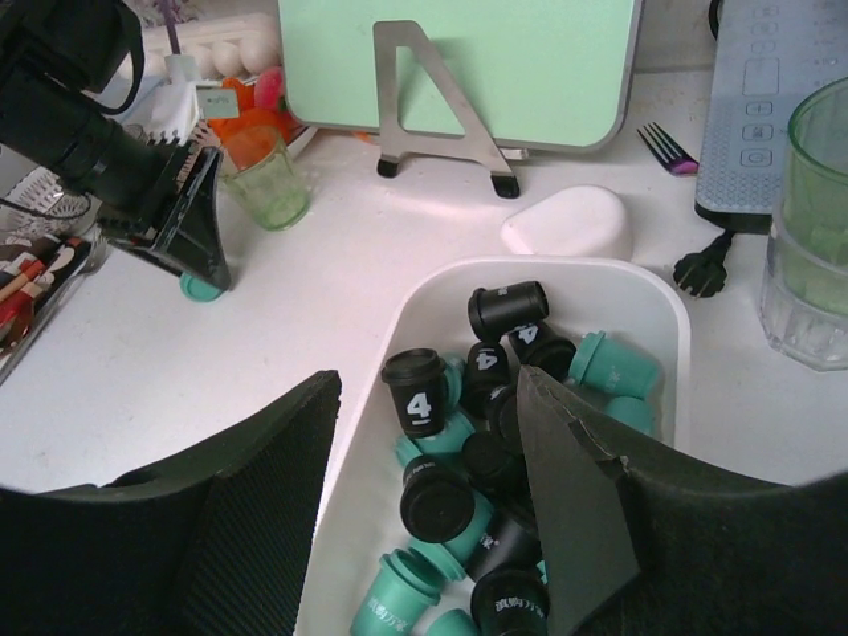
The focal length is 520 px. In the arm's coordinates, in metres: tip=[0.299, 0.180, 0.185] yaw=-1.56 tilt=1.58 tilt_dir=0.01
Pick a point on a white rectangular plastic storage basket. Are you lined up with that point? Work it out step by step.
White rectangular plastic storage basket: pixel (614, 297)
Going straight down, the gripper lands at: (505, 539)
Gap right in the picture: about 0.078 m
Gap up in the picture: about 0.122 m
Picture right, in the arm's axes = (cos(yaw), sin(yaw)) = (cos(-1.56), sin(-1.56)) = (0.011, -1.000)
Picture up, in the arm's axes = (-sin(yaw), cos(yaw)) = (1.000, 0.011)
Move = gap right * picture right + gap up * picture up = 0.078 * (0.011, -1.000) + 0.122 * (1.000, 0.011) = (0.123, -0.077) m
New position = tip + move = (0.299, 0.180) + (0.123, -0.077) = (0.422, 0.103) m
Length of the move = sqrt(0.123^2 + (-0.077)^2) = 0.145 m
Lined up (within 0.02 m)? 0.145 >= 0.02, so no
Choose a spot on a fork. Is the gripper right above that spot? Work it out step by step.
Fork: pixel (667, 151)
Going straight down, the gripper lands at: (505, 539)
Gap right in the picture: about 0.154 m
Gap up in the picture: about 0.284 m
Picture right, in the arm's axes = (cos(yaw), sin(yaw)) = (cos(-1.56), sin(-1.56)) = (0.011, -1.000)
Picture up, in the arm's axes = (-sin(yaw), cos(yaw)) = (1.000, 0.011)
Move = gap right * picture right + gap up * picture up = 0.154 * (0.011, -1.000) + 0.284 * (1.000, 0.011) = (0.286, -0.151) m
New position = tip + move = (0.299, 0.180) + (0.286, -0.151) = (0.585, 0.029) m
Length of the move = sqrt(0.286^2 + (-0.151)^2) = 0.323 m
Lined up (within 0.02 m)? 0.323 >= 0.02, so no
